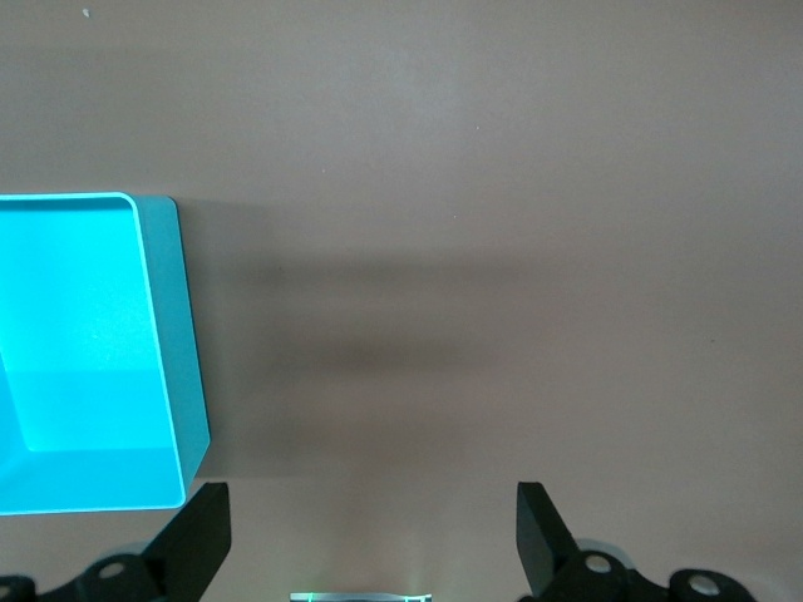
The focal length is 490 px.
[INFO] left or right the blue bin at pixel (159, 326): Left
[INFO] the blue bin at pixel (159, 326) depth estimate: 18 in
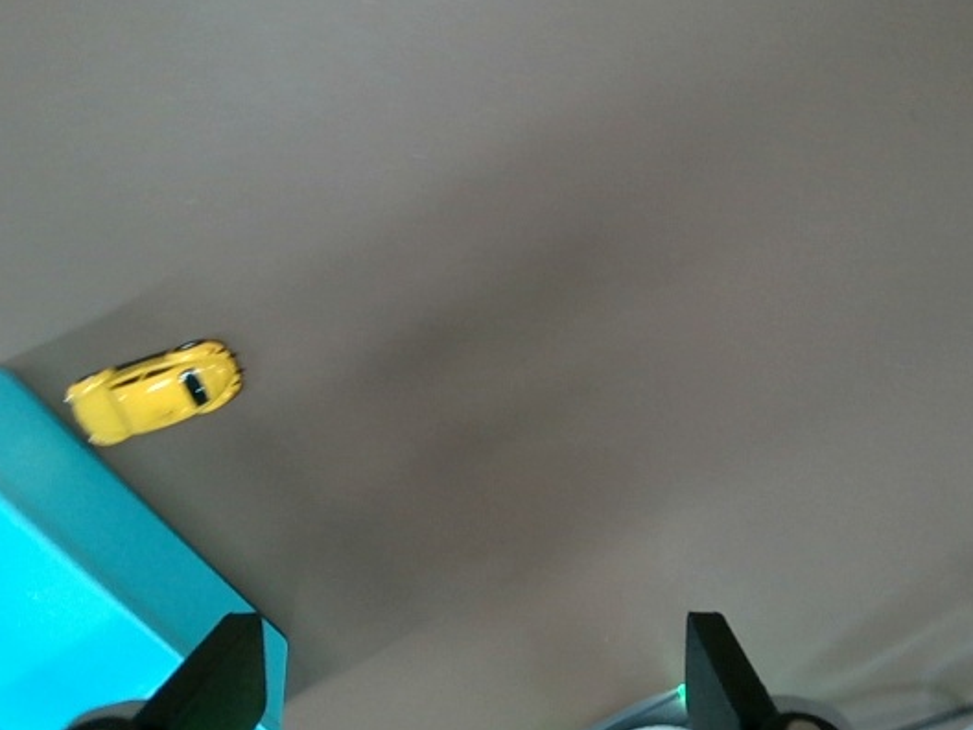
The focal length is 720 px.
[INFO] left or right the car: Left
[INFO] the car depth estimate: 18 in
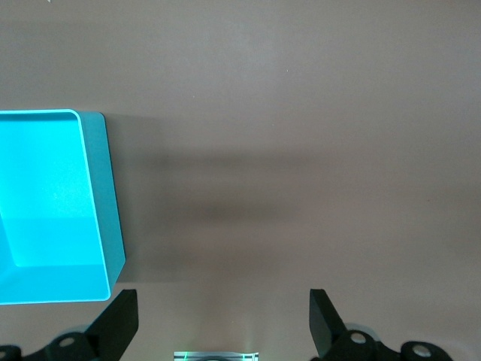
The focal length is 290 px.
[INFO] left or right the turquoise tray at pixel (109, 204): Left
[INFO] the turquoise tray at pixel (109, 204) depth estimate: 20 in
